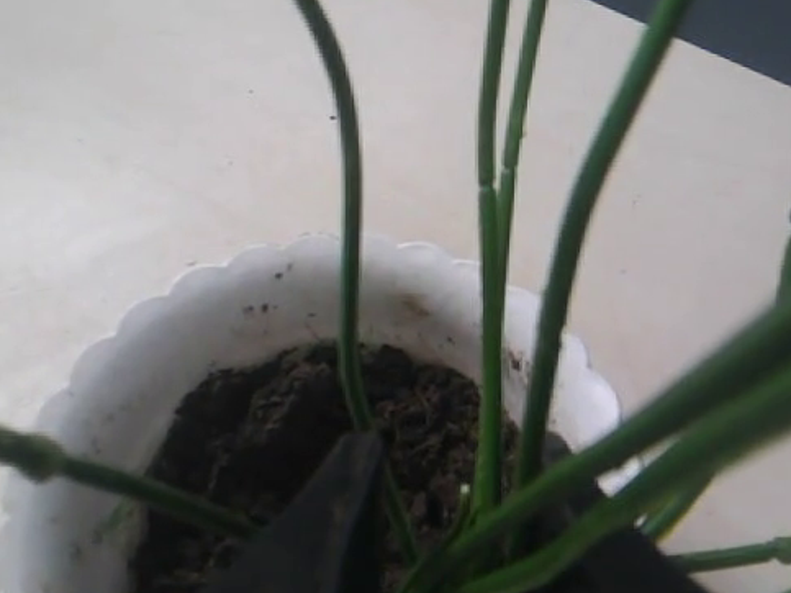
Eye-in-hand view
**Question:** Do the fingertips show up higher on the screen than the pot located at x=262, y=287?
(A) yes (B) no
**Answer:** B

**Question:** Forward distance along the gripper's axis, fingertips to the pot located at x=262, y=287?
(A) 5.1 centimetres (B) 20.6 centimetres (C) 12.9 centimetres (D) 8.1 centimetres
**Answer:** D

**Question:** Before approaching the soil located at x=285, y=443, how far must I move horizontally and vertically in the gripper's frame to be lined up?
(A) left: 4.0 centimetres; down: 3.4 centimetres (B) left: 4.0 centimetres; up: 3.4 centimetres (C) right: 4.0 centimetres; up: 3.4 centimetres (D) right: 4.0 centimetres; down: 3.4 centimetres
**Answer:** A

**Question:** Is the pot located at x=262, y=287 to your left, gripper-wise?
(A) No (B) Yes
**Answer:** B

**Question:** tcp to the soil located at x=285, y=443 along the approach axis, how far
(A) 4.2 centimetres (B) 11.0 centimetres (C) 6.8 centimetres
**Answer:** C

